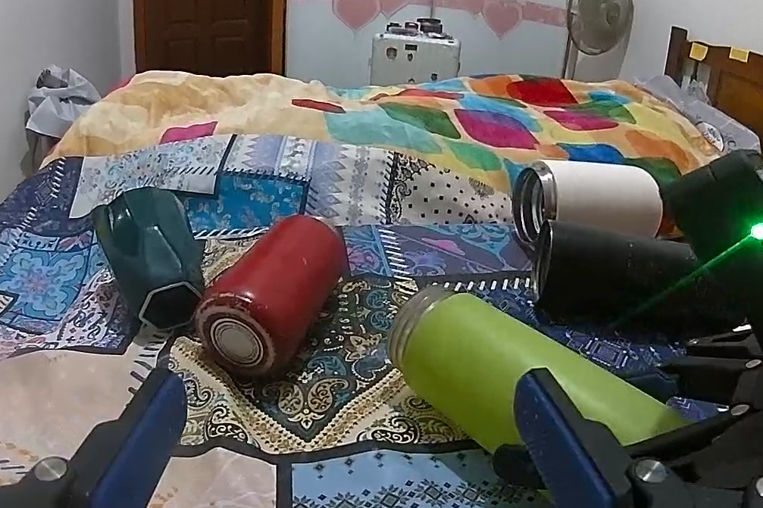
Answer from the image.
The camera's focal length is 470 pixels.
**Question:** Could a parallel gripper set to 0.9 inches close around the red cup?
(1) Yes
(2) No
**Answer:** 2

